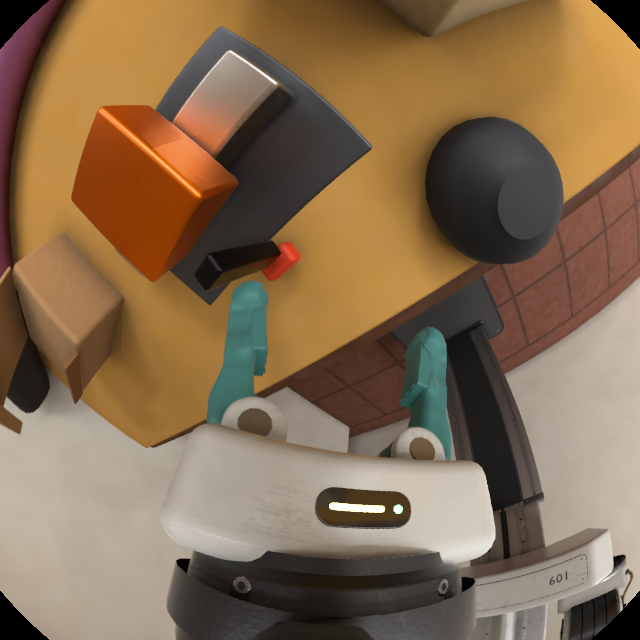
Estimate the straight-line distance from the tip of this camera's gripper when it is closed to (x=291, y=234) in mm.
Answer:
68

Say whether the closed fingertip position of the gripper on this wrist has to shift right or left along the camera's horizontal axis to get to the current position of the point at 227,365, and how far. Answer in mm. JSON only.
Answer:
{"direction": "left", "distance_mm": 41}

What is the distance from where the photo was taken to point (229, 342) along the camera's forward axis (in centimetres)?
8.4

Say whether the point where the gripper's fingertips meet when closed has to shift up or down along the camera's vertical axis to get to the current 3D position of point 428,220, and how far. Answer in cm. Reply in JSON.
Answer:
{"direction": "up", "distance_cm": 6.0}

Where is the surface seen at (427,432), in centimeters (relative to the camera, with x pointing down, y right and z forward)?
(3.6, 3.5, 7.1)

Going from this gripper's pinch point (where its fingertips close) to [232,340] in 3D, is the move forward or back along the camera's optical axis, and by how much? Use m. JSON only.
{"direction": "back", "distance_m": 0.037}

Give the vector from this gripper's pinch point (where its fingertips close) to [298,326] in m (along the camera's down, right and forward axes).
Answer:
(0.004, -0.028, 0.075)

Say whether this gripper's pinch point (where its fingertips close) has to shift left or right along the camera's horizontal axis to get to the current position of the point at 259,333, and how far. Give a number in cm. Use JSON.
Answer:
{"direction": "left", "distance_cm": 3.3}

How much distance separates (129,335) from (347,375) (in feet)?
4.329

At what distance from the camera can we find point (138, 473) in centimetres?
69.8

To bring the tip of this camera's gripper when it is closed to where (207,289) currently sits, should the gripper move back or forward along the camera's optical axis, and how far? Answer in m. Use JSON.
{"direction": "back", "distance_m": 0.021}

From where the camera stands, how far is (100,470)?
581mm

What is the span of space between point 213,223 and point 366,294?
11.6cm

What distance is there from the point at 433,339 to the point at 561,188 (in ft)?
0.383

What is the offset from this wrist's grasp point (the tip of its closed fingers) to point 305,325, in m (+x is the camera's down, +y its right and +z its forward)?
(0.004, -0.022, 0.073)

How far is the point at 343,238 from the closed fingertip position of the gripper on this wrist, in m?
0.058

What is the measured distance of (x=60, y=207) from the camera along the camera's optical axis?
14.3 centimetres

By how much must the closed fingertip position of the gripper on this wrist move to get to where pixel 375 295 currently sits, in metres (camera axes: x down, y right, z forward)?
(-0.018, 0.027, 0.049)

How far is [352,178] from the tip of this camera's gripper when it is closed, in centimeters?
8.0

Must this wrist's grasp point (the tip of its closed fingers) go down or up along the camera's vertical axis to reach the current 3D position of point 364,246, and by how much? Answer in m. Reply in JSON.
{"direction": "up", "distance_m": 0.046}
